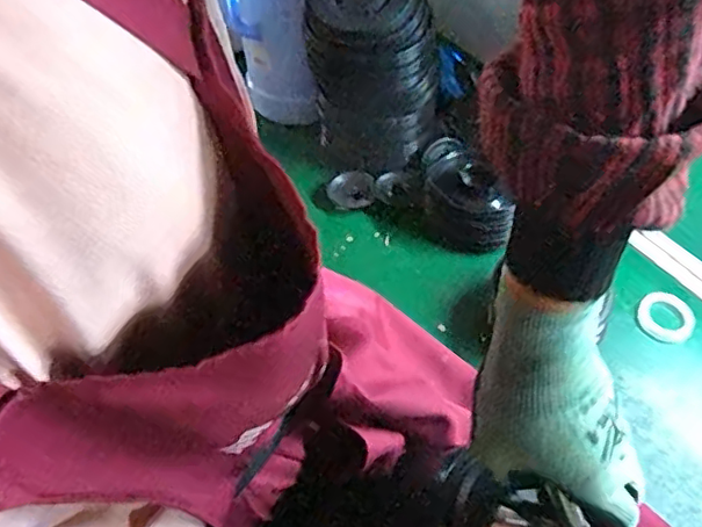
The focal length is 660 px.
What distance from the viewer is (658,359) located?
0.638 meters

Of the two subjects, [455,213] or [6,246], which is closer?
[6,246]

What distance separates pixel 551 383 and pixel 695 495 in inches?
13.97

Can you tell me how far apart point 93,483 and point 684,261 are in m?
0.667

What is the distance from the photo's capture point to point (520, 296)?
292mm

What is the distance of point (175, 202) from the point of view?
204 millimetres

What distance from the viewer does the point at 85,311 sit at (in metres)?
0.205

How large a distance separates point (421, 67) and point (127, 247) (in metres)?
0.573

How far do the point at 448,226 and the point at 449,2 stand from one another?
1.054 ft

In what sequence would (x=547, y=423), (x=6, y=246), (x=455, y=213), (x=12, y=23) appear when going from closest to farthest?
1. (x=12, y=23)
2. (x=6, y=246)
3. (x=547, y=423)
4. (x=455, y=213)

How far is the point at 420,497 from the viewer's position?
41.1 cm

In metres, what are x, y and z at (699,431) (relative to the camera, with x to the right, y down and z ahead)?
(0.327, 0.157, 0.581)

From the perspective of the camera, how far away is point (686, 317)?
26.06 inches

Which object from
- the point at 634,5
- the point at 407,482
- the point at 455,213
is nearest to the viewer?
the point at 634,5

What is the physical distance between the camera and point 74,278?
197 millimetres

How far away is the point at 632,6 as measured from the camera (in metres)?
0.215

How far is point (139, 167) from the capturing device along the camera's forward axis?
0.630ft

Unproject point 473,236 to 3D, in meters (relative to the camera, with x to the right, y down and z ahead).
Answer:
(0.139, -0.030, 0.729)

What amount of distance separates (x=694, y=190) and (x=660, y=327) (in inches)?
10.54

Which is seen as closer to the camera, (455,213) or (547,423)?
(547,423)

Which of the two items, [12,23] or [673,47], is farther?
[673,47]

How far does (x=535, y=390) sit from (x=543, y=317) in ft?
0.136

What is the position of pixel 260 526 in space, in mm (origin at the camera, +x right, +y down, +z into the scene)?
(-58, 172, 437)
